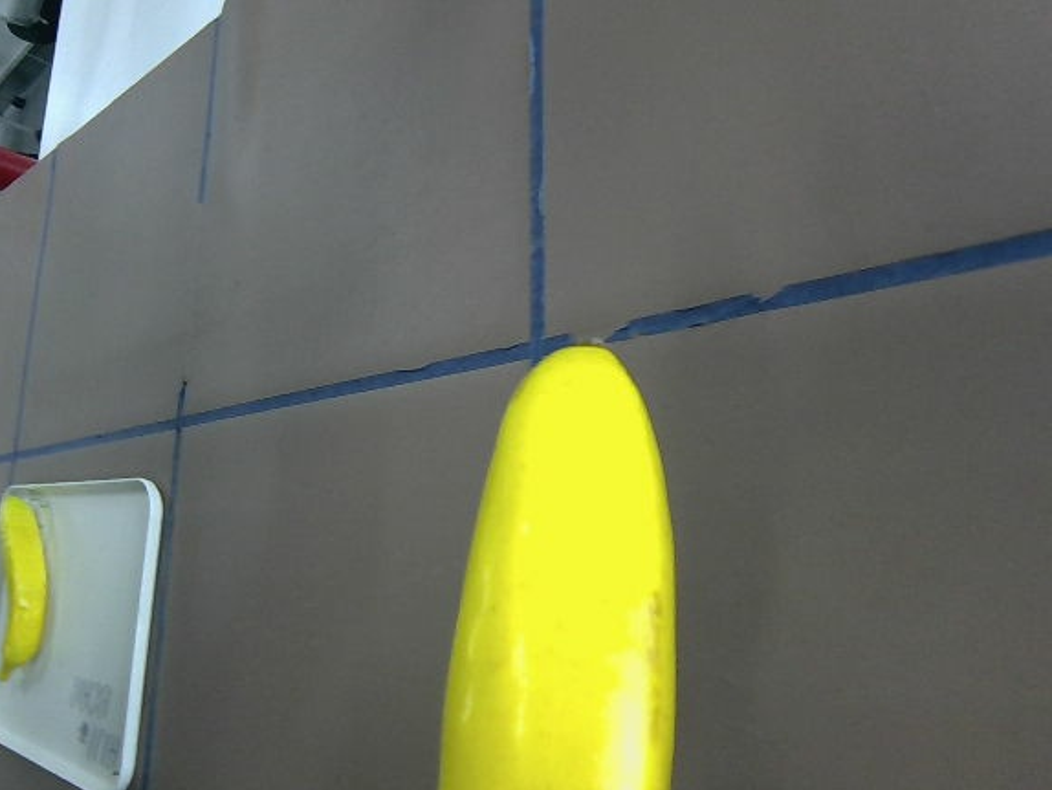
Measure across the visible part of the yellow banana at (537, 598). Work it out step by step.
True size ≈ 3.4 cm
Opposite edges: (464, 593), (674, 608)
Size in pixels = sqrt((674 - 464)^2 + (608 - 593)^2) = 211 px
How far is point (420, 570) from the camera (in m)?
0.50
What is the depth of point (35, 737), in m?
0.84
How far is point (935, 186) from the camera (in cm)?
33.8
